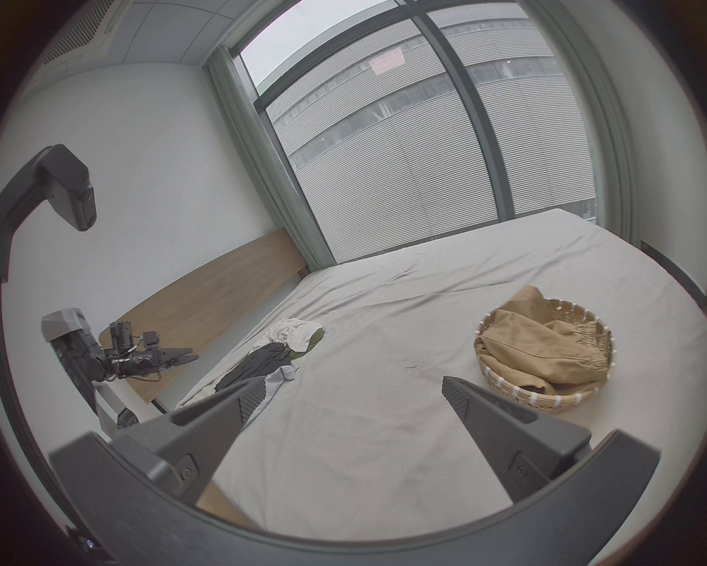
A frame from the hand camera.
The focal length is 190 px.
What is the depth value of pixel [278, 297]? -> 1.444 meters.
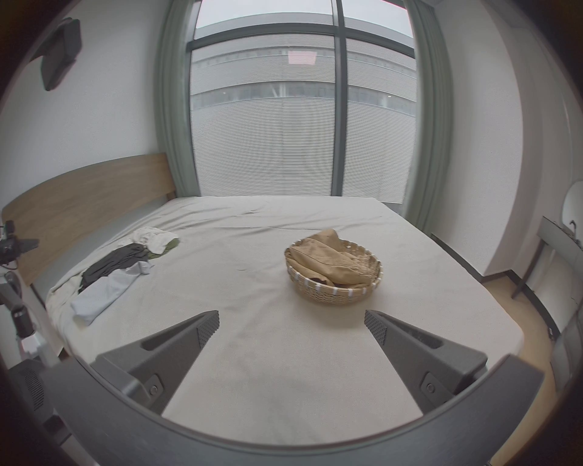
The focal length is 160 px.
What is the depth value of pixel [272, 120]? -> 1.204 meters.
